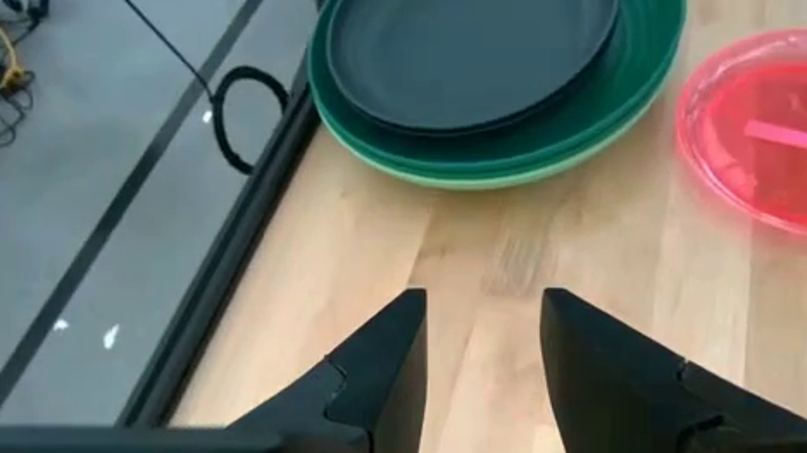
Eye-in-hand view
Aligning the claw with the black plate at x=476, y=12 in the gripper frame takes 1.9 cm right and 6.3 cm up.
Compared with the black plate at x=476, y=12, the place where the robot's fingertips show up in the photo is lower.
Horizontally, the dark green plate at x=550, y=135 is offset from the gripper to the right.
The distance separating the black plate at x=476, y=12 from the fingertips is 32.7 cm.
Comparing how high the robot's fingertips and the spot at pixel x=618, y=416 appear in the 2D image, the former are higher.
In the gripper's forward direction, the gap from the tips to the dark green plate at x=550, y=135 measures 23.1 cm.
